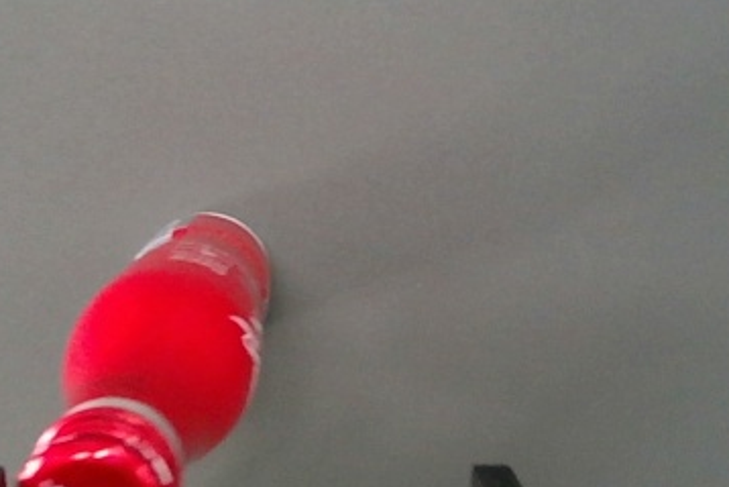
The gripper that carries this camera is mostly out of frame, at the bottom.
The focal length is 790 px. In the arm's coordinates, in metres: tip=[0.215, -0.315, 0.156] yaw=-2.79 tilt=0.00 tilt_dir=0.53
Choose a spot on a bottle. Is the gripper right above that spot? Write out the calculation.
Bottle: pixel (163, 347)
Going straight down, the gripper lands at: (238, 430)
Error right in the image ≈ -0.016 m
Error up in the image ≈ 0.021 m
Image right, in the arm's axes = (cos(yaw), sin(yaw)) = (cos(-2.79), sin(-2.79)) = (-0.939, -0.344)
Image up, in the arm's axes = (-sin(yaw), cos(yaw)) = (0.344, -0.939)
Move = error right × image right + error up × image up = -0.016 × (-0.939, -0.344) + 0.021 × (0.344, -0.939) = (0.022, -0.014) m
New position = tip + move = (0.215, -0.315) + (0.022, -0.014) = (0.237, -0.329) m
Length of the move = √(0.022² + (-0.014)²) = 0.026 m
Lined up (within 0.02 m)? 0.026 ≥ 0.02, so no
